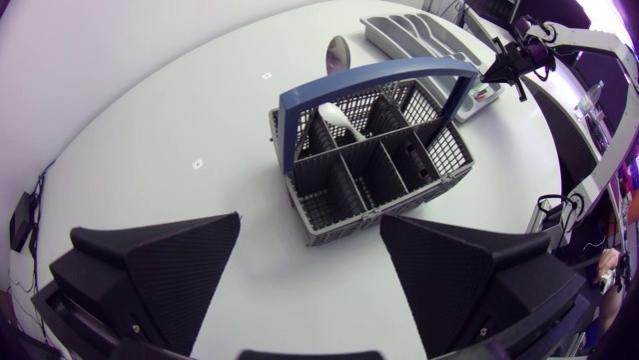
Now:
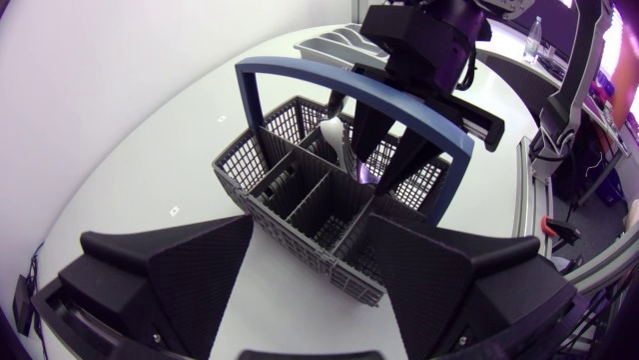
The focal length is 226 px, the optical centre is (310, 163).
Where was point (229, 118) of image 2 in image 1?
[273, 76]
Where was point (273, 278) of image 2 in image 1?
[279, 260]
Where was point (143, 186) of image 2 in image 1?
[168, 128]
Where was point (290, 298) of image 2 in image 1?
[289, 283]
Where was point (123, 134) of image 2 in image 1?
[157, 65]
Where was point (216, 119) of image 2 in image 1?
[259, 75]
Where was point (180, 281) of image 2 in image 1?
on the gripper
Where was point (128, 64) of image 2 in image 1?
out of view
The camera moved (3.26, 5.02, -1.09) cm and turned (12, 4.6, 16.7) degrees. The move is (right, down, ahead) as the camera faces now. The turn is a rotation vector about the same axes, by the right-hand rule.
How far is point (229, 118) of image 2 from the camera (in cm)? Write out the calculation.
In image 1: (273, 76)
Lens distortion: small
With the camera's turn undone = (273, 76) rotated by (-12, -4.6, -16.7) degrees = (240, 141)
Parallax in y = 141 - 118 = 23 px
Pixels from centre = 141 - 163 = -22 px
Depth = (focal length * move down - pixels from centre * move ahead) / parallax = (226 * 5.02 - (-22) * (-1.09)) / 23 = (1134.52 - 23.98) / 23 = 1110.54 / 23 = 48.3 cm
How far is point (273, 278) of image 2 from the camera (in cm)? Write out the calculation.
In image 1: (279, 260)
Lens distortion: too large to triangulate
Estimated depth ≈ 26.2 cm
